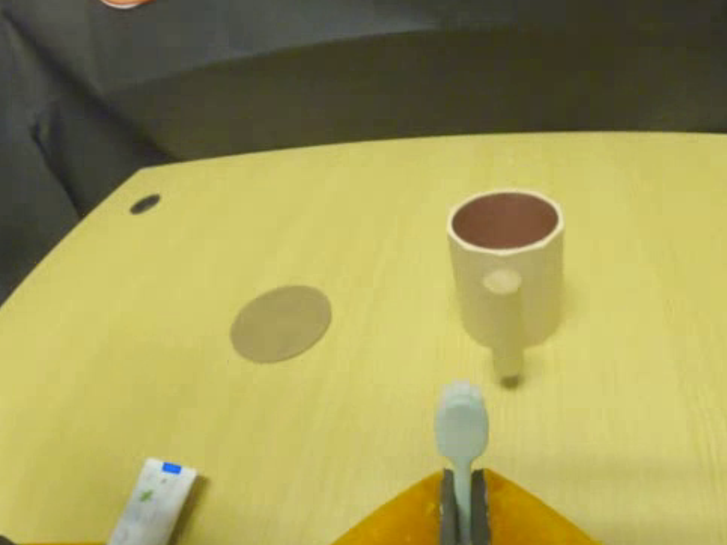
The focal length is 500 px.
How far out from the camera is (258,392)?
1.150ft

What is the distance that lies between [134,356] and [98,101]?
59.1cm

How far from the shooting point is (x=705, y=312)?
0.301 metres

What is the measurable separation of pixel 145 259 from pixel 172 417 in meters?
0.279

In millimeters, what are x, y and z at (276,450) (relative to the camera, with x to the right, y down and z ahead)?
(-61, 129, 303)

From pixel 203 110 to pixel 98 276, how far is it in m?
0.332

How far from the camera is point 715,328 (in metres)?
0.286

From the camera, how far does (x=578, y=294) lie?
0.351 m

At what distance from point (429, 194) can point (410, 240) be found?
9.0 centimetres

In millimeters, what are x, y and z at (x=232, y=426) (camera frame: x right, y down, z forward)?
(-97, 120, 328)

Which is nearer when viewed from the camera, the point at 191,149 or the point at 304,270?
the point at 304,270

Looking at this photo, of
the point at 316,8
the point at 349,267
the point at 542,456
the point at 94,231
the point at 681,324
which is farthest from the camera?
the point at 94,231

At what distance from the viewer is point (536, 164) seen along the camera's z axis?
53.0cm

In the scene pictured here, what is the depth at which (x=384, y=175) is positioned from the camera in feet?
1.922

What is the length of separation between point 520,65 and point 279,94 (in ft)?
1.080

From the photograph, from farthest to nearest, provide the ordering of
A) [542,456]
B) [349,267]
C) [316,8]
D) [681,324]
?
[316,8]
[349,267]
[681,324]
[542,456]

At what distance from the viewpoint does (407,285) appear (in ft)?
1.340

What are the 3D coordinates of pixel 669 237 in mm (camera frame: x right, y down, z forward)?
(266, -40, 377)

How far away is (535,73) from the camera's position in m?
0.534

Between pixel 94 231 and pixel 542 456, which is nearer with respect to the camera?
pixel 542 456

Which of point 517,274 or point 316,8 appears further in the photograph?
point 316,8

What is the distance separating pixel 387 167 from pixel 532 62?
230 mm

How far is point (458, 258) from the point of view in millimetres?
296
